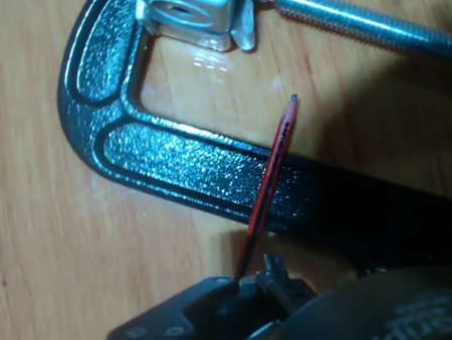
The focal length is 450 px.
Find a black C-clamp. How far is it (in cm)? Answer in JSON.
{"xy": [410, 228], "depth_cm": 25.8}
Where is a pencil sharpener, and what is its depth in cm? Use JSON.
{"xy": [193, 9], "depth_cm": 20.2}
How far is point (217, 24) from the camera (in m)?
0.217
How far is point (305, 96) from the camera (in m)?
0.270
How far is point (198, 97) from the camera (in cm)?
27.1
